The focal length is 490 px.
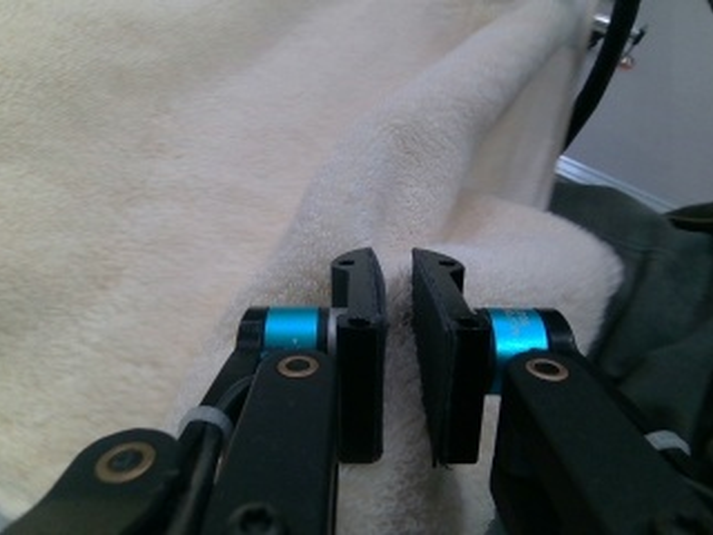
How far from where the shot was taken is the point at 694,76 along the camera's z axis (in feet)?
4.45

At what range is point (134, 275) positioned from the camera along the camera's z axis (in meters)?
0.17

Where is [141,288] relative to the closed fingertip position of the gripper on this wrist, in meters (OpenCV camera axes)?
(-0.082, 0.000, 0.053)

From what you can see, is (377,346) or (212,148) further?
(212,148)

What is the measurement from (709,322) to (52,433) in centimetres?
31.5

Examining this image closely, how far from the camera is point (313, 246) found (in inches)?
5.18

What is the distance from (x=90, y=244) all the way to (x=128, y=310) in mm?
32

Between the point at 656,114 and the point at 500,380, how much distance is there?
1.60 meters

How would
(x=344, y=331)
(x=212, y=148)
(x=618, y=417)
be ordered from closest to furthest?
(x=618, y=417) → (x=344, y=331) → (x=212, y=148)

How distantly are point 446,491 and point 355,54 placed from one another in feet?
0.80

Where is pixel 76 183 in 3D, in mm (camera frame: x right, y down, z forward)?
(-108, -32, 184)

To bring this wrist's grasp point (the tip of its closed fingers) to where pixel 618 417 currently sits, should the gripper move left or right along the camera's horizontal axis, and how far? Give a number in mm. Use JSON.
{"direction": "right", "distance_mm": 25}

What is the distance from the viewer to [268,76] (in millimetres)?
250

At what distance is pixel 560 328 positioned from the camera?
8.1 cm

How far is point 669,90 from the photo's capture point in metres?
1.39

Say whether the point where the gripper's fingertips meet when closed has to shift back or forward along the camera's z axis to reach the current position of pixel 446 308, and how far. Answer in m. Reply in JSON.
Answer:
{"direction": "back", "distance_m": 0.030}

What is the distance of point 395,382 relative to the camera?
11.4cm

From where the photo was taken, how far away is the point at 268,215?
196 mm

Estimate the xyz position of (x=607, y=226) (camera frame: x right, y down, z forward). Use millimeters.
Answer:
(159, -26, 309)

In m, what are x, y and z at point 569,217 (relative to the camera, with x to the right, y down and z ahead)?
(0.135, -0.032, 0.309)

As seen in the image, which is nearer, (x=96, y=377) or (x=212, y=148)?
(x=96, y=377)

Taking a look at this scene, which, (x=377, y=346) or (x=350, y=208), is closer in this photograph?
(x=377, y=346)

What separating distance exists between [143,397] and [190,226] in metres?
0.07

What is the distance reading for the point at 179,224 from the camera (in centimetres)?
18.5

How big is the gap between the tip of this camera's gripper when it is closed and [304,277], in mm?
25

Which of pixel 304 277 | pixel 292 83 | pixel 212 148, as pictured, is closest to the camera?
pixel 304 277

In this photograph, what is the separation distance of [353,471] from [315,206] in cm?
7.7
